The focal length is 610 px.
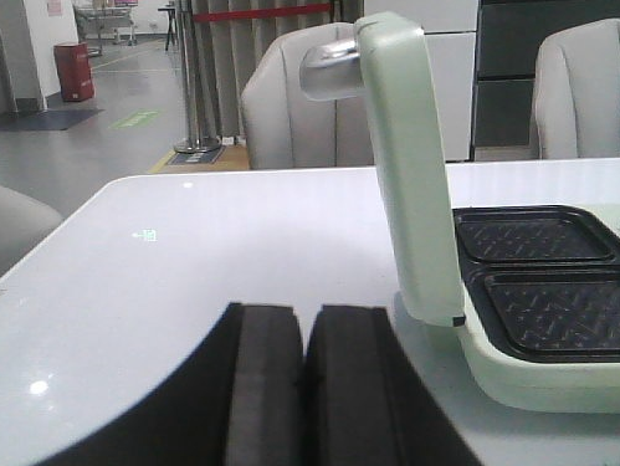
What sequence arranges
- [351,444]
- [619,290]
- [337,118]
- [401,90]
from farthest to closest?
[337,118] > [619,290] > [401,90] > [351,444]

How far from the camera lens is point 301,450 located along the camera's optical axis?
0.262ft

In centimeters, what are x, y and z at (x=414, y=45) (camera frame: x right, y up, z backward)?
(5.1, 9.1, -29.4)

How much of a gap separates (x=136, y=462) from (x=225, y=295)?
0.504m

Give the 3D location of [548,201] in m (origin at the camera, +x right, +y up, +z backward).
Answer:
(0.290, 0.038, -0.745)

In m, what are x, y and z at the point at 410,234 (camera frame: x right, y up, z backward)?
(0.052, -0.001, -0.318)

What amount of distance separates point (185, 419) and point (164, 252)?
60.3 centimetres

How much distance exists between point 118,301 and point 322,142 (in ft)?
3.719

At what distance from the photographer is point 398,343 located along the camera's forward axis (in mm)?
101

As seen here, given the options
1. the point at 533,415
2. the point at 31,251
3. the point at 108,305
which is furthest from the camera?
the point at 31,251

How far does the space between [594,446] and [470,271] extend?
142mm

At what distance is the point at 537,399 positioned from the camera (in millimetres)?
356

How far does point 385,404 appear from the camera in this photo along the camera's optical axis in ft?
0.281

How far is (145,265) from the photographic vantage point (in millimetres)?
638

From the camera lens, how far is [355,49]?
343 mm

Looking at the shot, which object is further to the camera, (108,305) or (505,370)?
(108,305)

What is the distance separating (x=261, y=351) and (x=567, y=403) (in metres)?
0.311

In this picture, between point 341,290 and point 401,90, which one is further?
point 341,290

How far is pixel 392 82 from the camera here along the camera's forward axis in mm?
293

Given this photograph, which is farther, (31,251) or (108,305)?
(31,251)

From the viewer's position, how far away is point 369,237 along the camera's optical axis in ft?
2.209

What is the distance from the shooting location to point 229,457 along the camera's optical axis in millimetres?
77

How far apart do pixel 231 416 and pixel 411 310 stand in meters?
0.272
